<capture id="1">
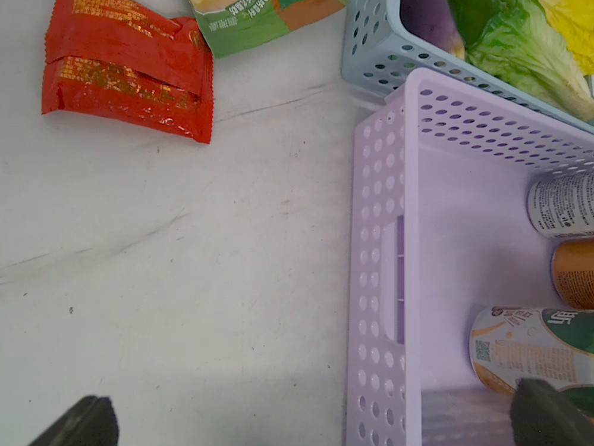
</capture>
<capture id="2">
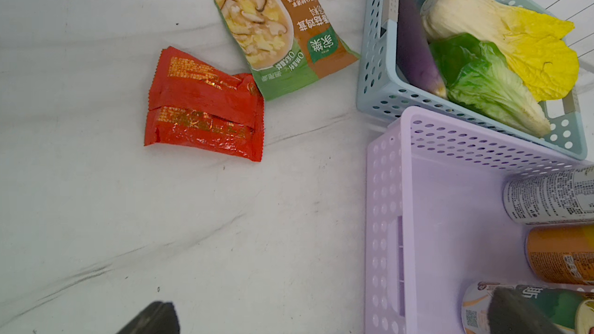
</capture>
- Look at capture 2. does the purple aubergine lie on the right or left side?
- Right.
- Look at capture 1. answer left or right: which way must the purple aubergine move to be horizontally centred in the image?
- Left.
